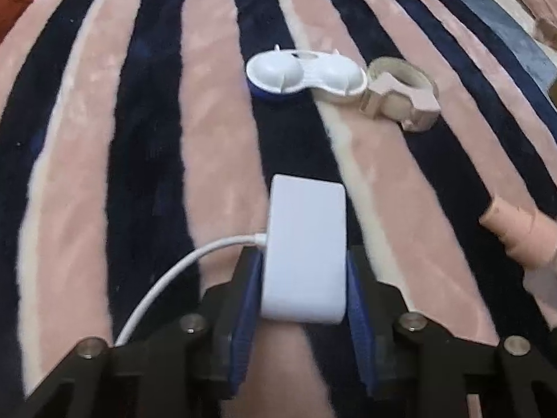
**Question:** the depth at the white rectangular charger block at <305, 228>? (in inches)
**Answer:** 4.7 in

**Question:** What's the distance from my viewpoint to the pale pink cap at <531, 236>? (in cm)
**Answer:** 12.3 cm

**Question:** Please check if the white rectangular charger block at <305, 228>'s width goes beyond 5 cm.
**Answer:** no

